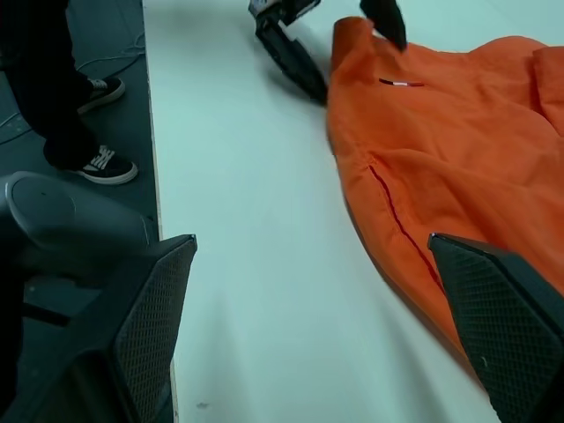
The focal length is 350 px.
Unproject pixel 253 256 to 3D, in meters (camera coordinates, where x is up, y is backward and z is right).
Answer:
(-0.025, -0.194, -0.014)

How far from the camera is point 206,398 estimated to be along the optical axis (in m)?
0.150

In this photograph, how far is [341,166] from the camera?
0.762ft

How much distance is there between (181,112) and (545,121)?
0.278m

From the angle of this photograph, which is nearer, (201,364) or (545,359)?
(545,359)

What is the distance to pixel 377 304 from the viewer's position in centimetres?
18.3

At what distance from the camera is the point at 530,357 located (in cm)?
6.3

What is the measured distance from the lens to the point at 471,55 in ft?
1.068

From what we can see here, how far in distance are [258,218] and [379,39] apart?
0.626 ft

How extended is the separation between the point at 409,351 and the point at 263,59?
0.845 ft

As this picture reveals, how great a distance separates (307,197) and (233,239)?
0.185 ft

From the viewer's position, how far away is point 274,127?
0.260 meters

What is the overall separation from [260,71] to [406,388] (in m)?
0.254

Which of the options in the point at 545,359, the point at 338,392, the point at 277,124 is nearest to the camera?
the point at 545,359

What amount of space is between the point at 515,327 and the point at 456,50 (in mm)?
341

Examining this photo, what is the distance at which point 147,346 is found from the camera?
68 mm

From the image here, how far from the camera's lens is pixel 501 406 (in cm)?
7.0

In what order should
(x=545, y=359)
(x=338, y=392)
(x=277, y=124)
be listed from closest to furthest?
(x=545, y=359), (x=338, y=392), (x=277, y=124)

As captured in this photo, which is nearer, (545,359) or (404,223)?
(545,359)

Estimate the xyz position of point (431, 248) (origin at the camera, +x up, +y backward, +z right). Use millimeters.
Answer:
(-11, -104, 46)

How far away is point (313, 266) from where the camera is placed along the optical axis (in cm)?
19.4

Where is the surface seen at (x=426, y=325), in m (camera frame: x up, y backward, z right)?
(-0.059, -0.178, 0.076)
